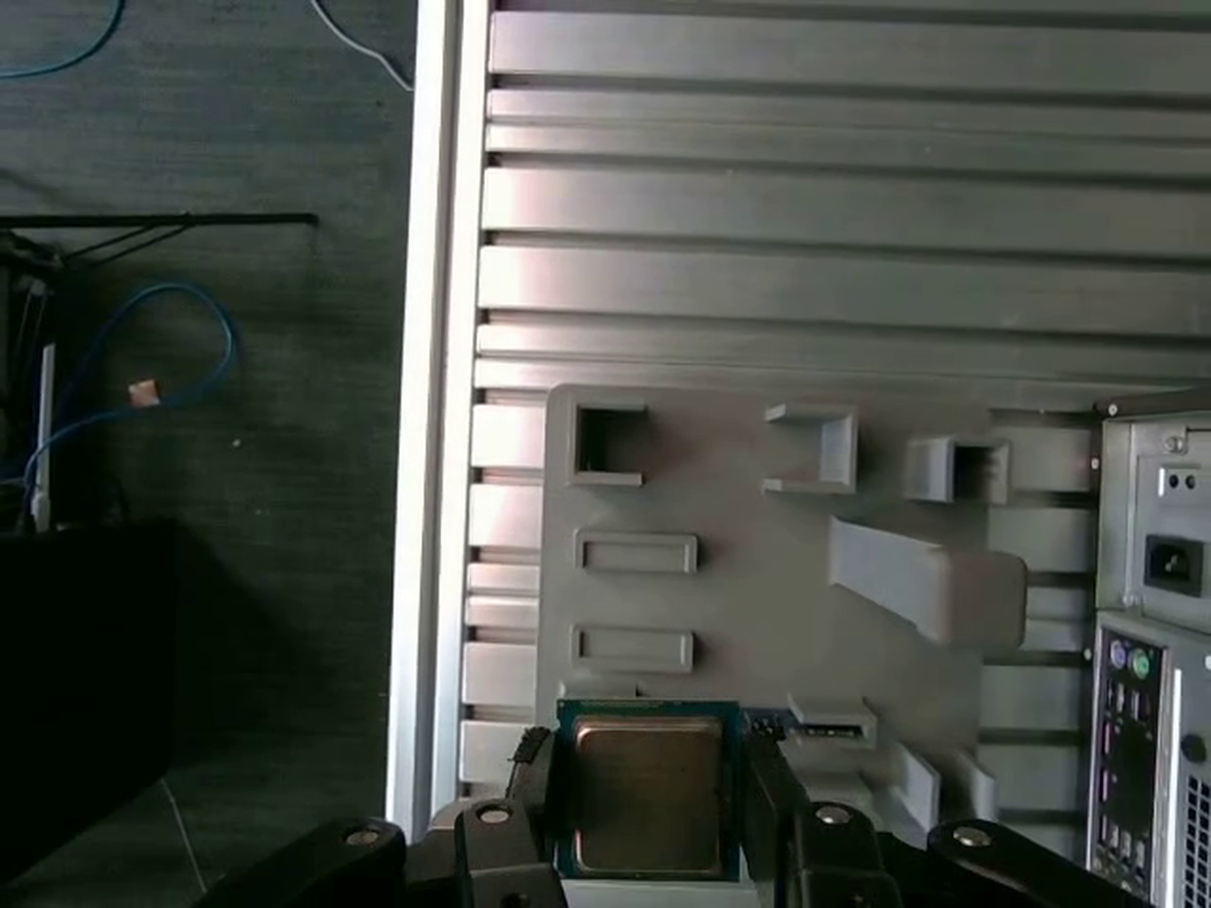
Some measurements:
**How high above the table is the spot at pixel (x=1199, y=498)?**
5.1 centimetres

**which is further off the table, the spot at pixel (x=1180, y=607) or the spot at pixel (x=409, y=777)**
the spot at pixel (x=1180, y=607)

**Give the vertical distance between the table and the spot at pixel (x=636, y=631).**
1.6 centimetres

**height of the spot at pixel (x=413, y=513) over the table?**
0.0 centimetres

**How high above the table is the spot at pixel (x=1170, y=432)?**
3.5 centimetres

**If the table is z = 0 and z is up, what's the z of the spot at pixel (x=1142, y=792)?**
4.6 centimetres

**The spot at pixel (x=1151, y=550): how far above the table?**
3.0 centimetres

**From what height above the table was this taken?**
37.7 centimetres

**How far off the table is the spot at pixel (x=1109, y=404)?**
1.5 centimetres

